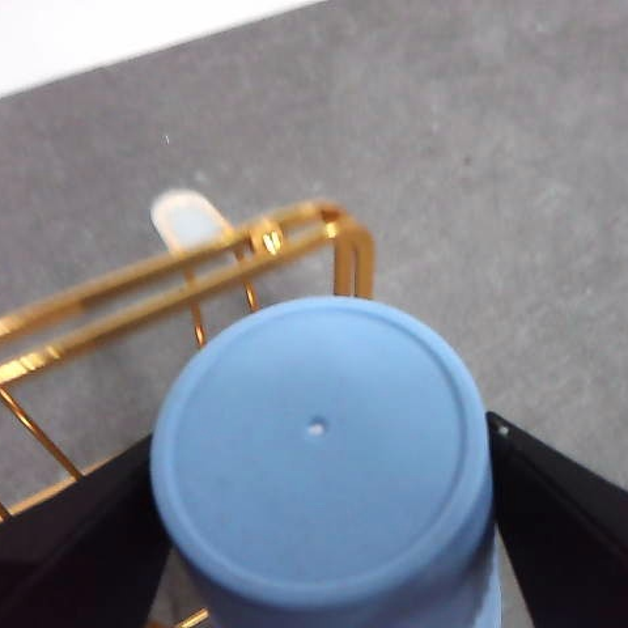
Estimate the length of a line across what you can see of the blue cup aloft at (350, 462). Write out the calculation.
Real span ≈ 5.4 cm
Opposite edges: (152, 462), (488, 462)
Span in the image = 488 − 152 = 336 px
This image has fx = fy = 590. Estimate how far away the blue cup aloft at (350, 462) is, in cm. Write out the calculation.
Distance from the camera = focal length × real span / span in the image = 590 × 5.4 / 336 = 9.5 cm
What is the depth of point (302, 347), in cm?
10.8
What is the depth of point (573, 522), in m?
0.094
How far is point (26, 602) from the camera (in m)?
0.076
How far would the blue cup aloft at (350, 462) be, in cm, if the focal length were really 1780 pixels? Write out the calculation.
Distance from the camera = focal length × real span / span in the image = 1780 × 5.4 / 336 = 28.6 cm
